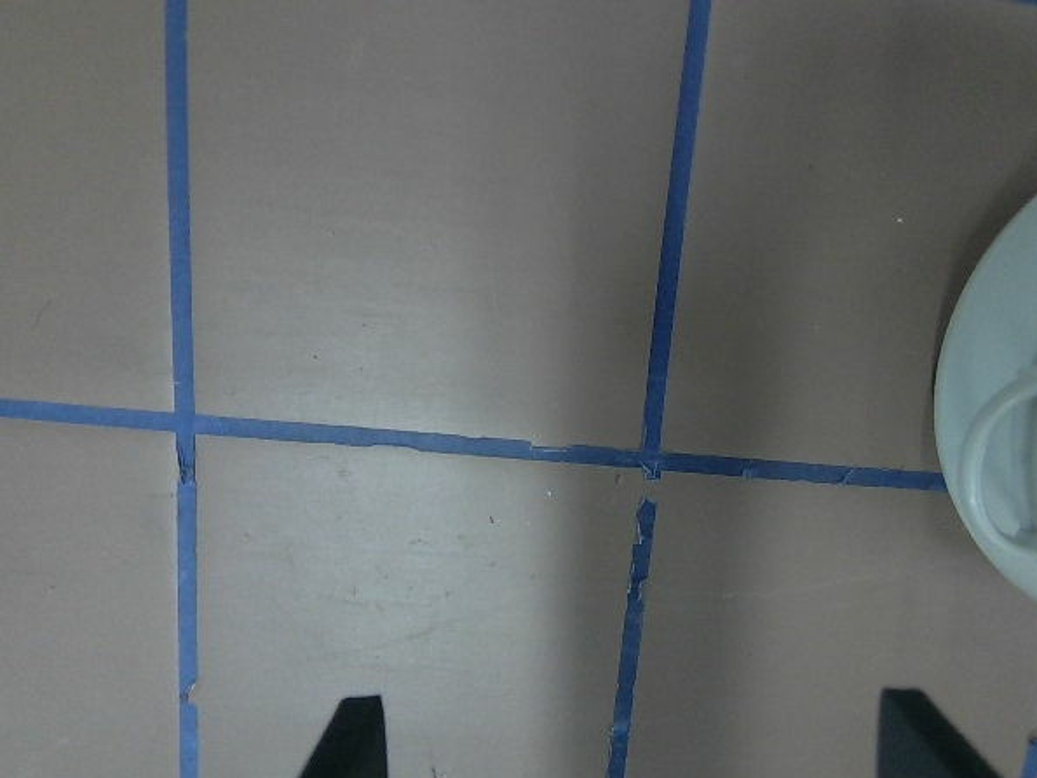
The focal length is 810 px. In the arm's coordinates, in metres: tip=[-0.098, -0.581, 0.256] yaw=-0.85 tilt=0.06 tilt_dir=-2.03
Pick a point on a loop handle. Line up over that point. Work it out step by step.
Loop handle: at (1020, 480)
Where the gripper would land: (577, 447)
Gap right in the picture ≈ 0.166 m
Gap up in the picture ≈ 0.006 m (measured in the arm's xy plane; from this camera angle, the point appears below the landing spot)
Picture right, in the arm's axes = (cos(yaw), sin(yaw)) = (cos(-0.85), sin(-0.85)) = (0.660, -0.751)
Picture up, in the arm's axes = (-sin(yaw), cos(yaw)) = (0.751, 0.660)
Move = gap right × picture right + gap up × picture up = 0.166 × (0.660, -0.751) + 0.006 × (0.751, 0.660) = (0.114, -0.121) m
Goal = tip + move = (-0.098, -0.581) + (0.114, -0.121) = (0.016, -0.702) m
Distance to move = √(0.114² + (-0.121)²) = 0.166 m
Already lined up (within 0.02 m)? 0.166 ≥ 0.02, so no
